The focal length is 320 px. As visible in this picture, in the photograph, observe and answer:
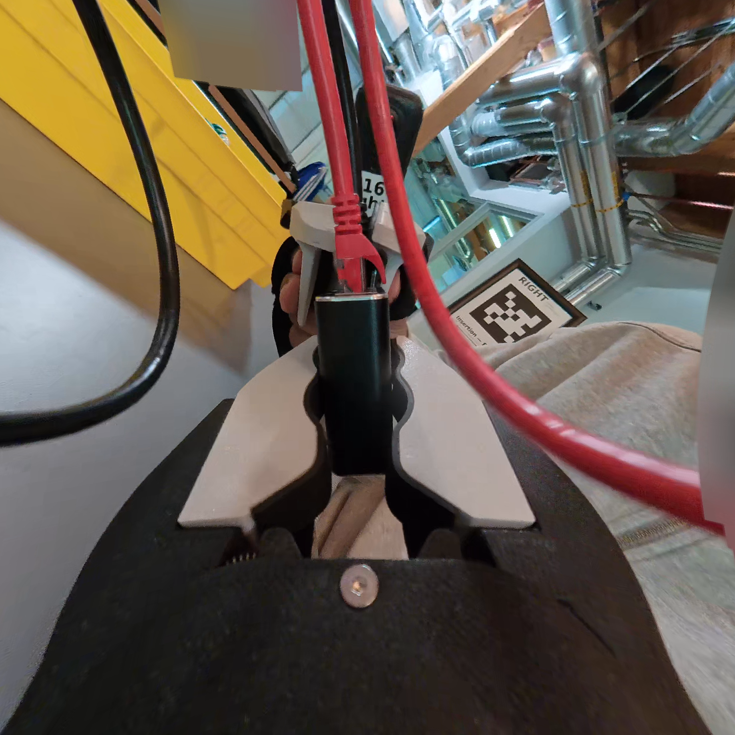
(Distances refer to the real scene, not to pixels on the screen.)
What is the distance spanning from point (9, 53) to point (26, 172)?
91 millimetres

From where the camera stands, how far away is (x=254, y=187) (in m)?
0.291

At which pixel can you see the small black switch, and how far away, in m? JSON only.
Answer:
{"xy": [352, 398], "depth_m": 0.102}

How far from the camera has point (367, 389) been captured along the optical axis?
0.102 meters

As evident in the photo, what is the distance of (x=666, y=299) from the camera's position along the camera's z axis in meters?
2.505

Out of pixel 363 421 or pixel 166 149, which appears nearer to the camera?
pixel 363 421

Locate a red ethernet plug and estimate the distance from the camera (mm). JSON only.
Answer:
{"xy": [348, 240], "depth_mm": 98}

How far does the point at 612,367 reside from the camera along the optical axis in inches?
12.23

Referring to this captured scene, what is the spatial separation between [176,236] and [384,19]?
17.889ft

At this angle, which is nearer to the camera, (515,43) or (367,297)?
(367,297)

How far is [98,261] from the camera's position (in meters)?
0.207

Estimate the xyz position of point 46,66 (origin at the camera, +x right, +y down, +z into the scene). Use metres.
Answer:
(-0.223, -0.210, 0.221)

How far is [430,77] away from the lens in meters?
3.437

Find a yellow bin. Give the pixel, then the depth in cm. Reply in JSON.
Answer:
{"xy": [105, 120], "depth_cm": 24.4}

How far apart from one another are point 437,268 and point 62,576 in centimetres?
509.0

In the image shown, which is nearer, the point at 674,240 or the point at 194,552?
the point at 194,552

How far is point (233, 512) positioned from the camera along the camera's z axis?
64 millimetres

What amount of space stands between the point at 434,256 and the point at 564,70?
2.219m

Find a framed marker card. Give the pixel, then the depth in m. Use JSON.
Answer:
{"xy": [512, 311], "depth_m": 0.867}

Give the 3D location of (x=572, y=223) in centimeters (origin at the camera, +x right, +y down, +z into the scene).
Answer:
(187.2, -132.4, 295.5)

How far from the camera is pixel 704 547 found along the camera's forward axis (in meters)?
0.199
